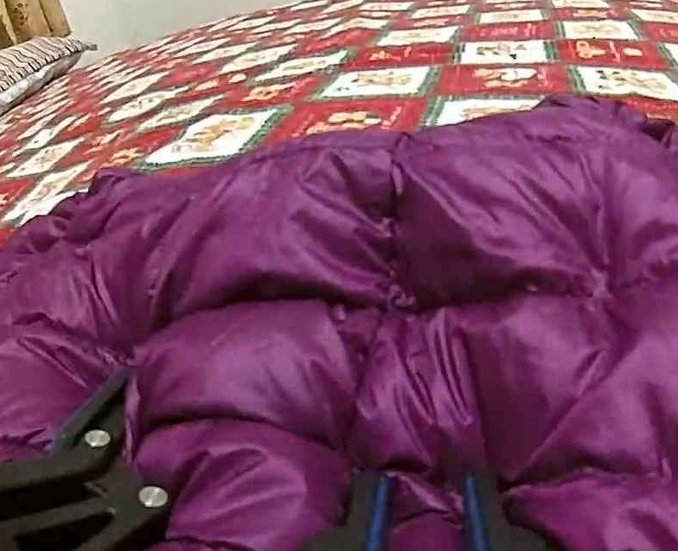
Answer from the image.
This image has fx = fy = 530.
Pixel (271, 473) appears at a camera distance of 106 millimetres.
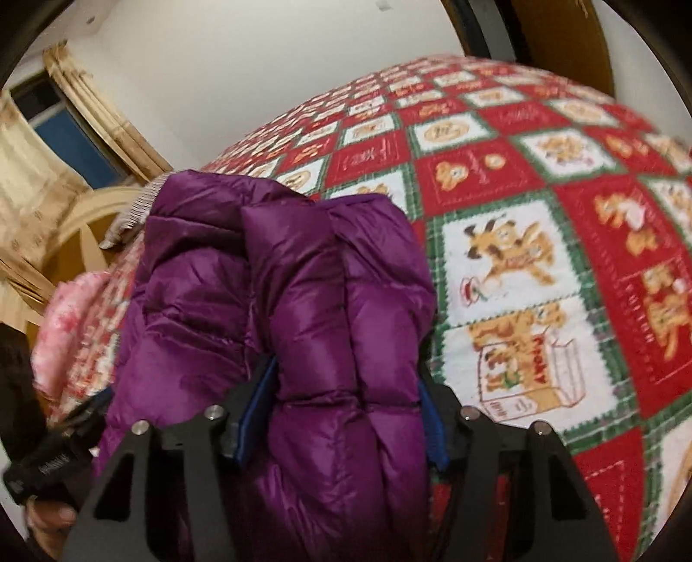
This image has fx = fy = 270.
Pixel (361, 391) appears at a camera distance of 90 millimetres.
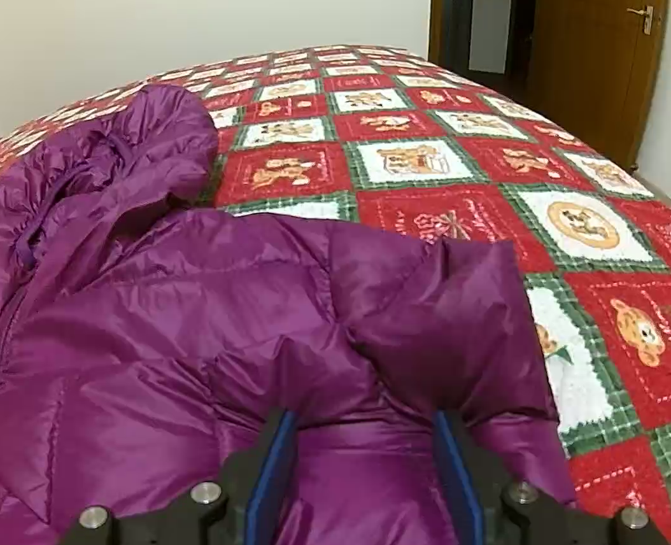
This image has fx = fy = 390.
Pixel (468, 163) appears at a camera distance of 273 millimetres.
